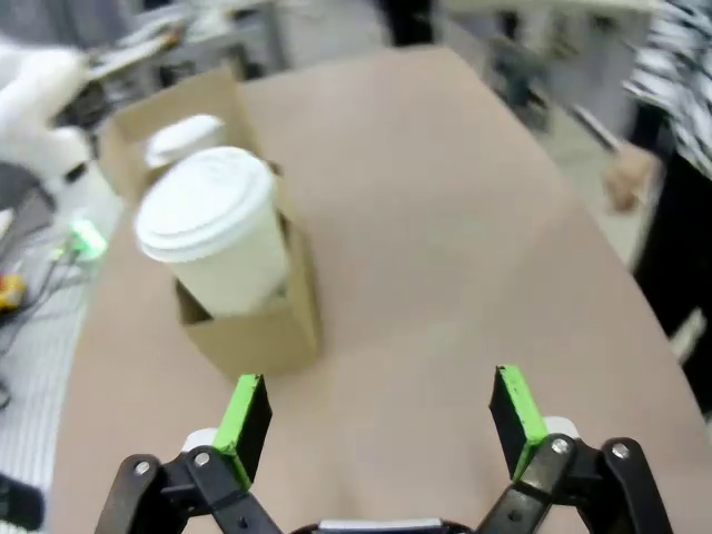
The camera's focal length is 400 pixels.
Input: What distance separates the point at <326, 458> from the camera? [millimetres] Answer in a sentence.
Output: From where the picture was taken, the point at <326, 458> is about 283 millimetres away.
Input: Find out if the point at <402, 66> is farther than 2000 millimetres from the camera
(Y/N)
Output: N.
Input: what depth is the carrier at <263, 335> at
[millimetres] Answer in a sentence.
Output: The camera's distance to the carrier at <263, 335> comes out to 290 millimetres.
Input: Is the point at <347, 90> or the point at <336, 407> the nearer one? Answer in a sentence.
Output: In this photo, of the point at <347, 90> and the point at <336, 407>, the one closer to the camera is the point at <336, 407>.
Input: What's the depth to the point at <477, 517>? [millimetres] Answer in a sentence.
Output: The scene depth at the point at <477, 517> is 236 millimetres.
